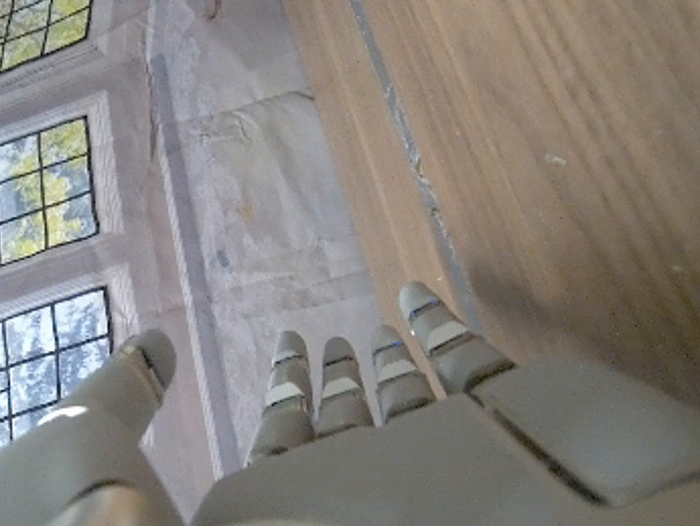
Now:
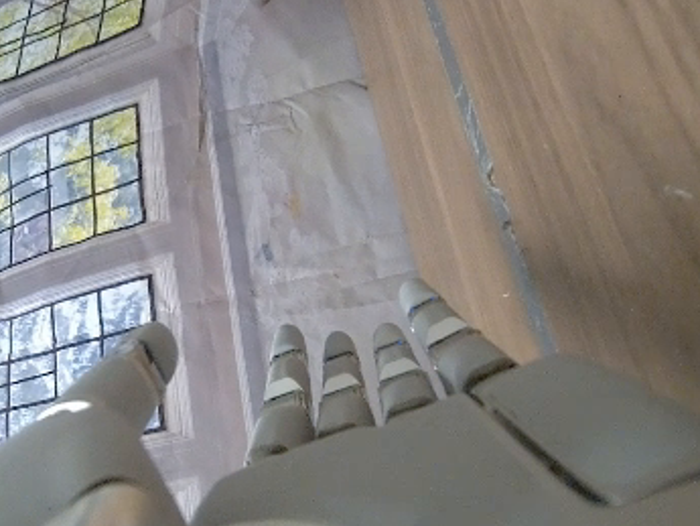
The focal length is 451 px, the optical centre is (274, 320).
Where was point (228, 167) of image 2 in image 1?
[180, 176]
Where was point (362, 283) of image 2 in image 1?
[316, 284]
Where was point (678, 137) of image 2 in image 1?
[551, 110]
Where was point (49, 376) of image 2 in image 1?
[2, 394]
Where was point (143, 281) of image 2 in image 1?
[97, 292]
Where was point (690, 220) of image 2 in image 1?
[566, 182]
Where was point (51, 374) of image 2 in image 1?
[4, 392]
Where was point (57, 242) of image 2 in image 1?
[7, 257]
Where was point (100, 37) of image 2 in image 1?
[45, 50]
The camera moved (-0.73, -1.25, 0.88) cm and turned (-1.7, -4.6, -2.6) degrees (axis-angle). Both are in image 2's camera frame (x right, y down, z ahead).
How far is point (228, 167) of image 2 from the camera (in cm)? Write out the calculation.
Same point in image 1: (180, 176)
Lens distortion: small, but non-square pixels can throw off triangulation
Depth ≈ 54.8 cm
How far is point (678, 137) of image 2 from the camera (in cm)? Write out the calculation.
Same point in image 1: (551, 110)
Lens distortion: small, but non-square pixels can throw off triangulation
Depth ≈ 10.3 cm
